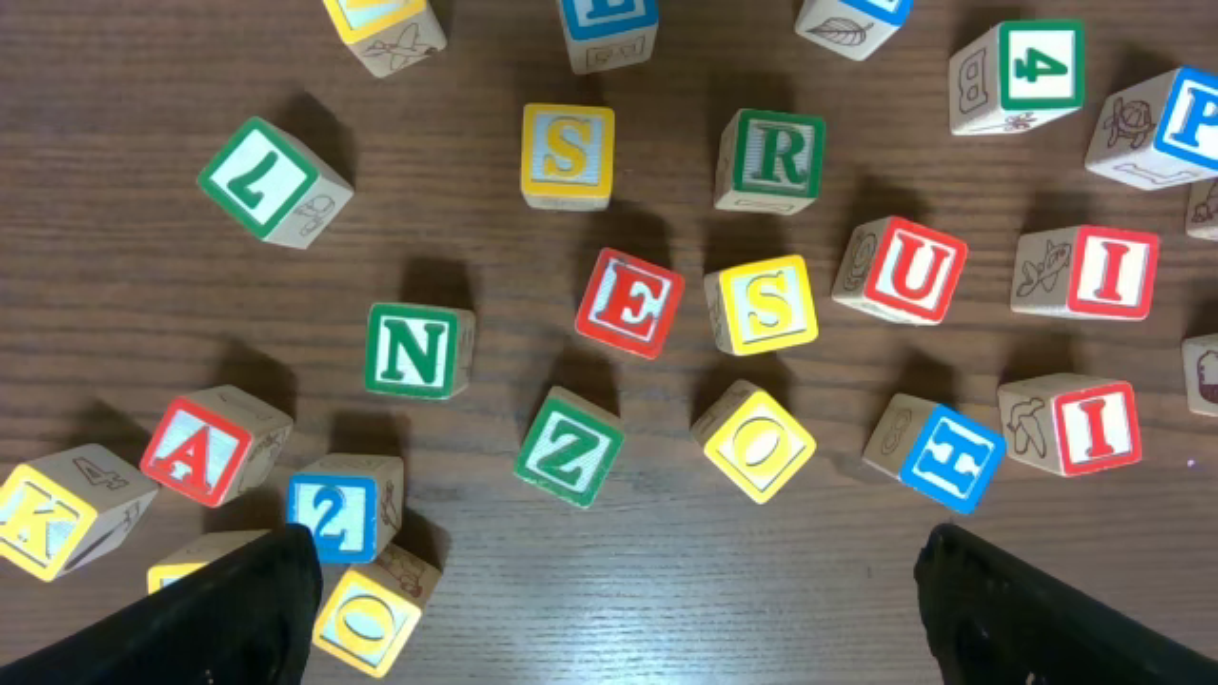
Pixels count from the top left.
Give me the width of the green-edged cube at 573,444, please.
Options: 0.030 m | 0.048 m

0.030 m

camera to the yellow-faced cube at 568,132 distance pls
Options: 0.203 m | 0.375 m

0.203 m

